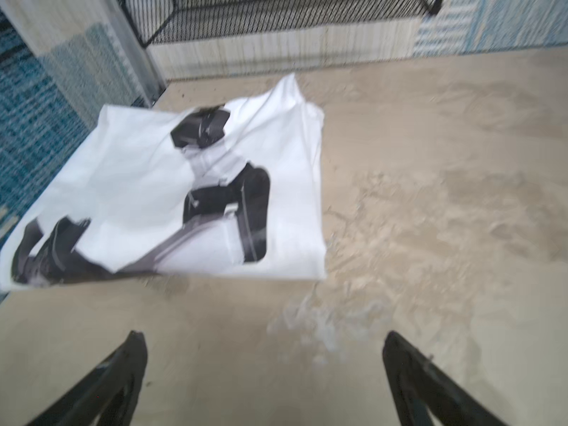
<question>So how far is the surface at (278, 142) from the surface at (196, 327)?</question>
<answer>Around 5.7 inches.</answer>
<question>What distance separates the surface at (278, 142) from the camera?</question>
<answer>Around 7.9 inches.</answer>
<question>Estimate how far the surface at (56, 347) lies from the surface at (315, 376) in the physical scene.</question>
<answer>Around 7.0 inches.</answer>
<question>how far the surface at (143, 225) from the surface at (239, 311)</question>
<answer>Around 3.4 inches.</answer>
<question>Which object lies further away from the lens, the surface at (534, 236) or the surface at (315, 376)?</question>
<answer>The surface at (534, 236).</answer>
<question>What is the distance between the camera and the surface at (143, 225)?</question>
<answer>Around 6.2 inches.</answer>
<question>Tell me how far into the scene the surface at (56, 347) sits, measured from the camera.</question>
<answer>Around 6.1 inches.</answer>
